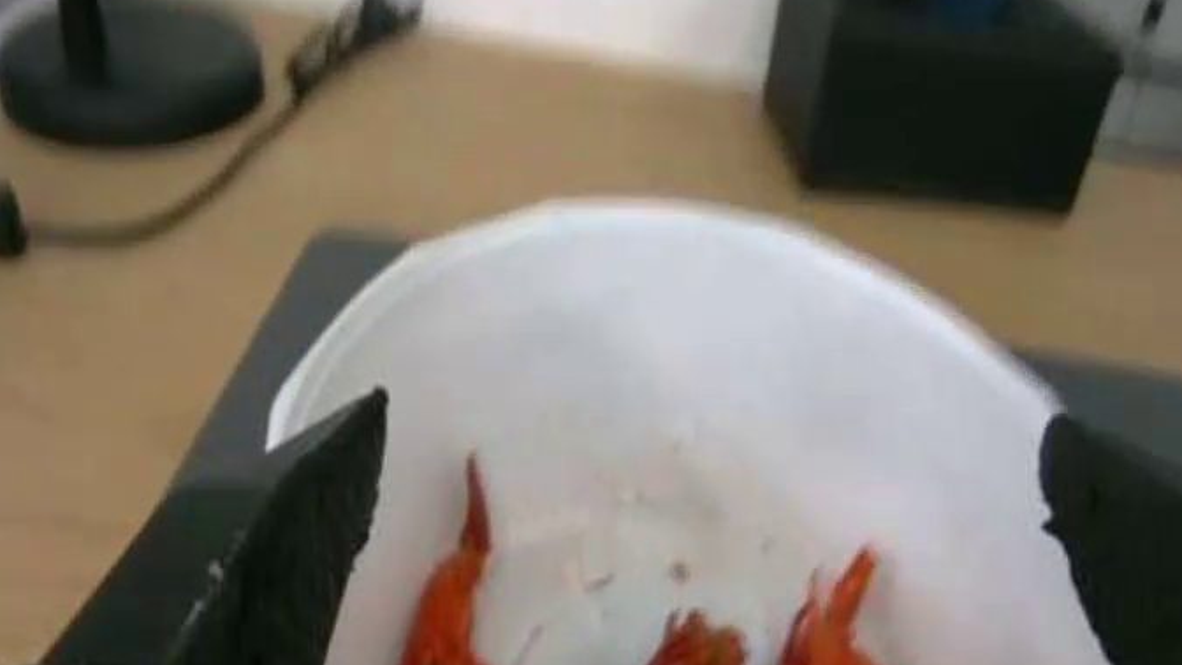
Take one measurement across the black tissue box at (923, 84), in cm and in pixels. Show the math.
Physical span ~ 22.8 cm
Edges: (771, 59), (1101, 114)
Span in pixels = sqrt((1101 - 771)**2 + (114 - 59)**2) = 335 px
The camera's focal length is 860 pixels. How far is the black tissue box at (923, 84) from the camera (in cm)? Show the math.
Distance from the camera = focal length * physical span / span in pixels = 860 * 22.8 / 335 = 58.5 cm
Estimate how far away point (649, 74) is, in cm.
69.3
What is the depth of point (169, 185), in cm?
51.0
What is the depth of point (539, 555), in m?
0.327
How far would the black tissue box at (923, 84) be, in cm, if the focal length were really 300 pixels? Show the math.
Distance from the camera = focal length * physical span / span in pixels = 300 * 22.8 / 335 = 20.4 cm
